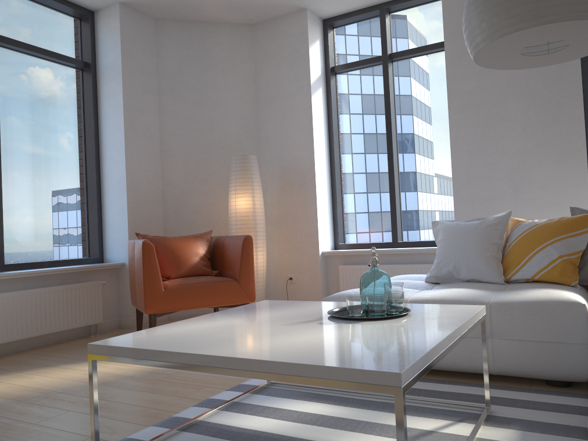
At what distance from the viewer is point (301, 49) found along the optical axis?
5103mm

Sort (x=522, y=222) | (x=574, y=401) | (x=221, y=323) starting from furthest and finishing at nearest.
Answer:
(x=522, y=222) > (x=574, y=401) > (x=221, y=323)

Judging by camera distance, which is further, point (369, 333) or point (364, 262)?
point (364, 262)

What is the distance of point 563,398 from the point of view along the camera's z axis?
7.29 feet

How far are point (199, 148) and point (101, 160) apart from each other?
936 millimetres

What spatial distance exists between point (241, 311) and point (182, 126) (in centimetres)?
328

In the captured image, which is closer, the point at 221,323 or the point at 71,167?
the point at 221,323

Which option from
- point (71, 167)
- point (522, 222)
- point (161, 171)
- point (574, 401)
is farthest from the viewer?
point (161, 171)

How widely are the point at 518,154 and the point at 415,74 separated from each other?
141 cm

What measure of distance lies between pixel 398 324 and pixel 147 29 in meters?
4.33

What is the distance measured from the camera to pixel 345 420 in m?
2.09

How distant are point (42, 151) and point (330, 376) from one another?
408cm

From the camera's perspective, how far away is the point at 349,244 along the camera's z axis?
17.1 feet

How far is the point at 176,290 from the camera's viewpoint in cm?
380

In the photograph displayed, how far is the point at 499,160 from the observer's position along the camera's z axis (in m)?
4.18

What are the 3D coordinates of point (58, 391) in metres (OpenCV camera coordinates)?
(-1.26, 0.92, 2.76)

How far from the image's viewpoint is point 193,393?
261cm

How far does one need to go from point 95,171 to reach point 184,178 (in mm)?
830

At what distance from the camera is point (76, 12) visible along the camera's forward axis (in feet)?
15.7

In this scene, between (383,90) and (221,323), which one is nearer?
(221,323)

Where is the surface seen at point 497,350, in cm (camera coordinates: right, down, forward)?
(97, 62, 246)

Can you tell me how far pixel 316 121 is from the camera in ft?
16.7

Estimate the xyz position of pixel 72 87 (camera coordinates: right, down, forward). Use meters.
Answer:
(-2.07, -1.24, 4.81)
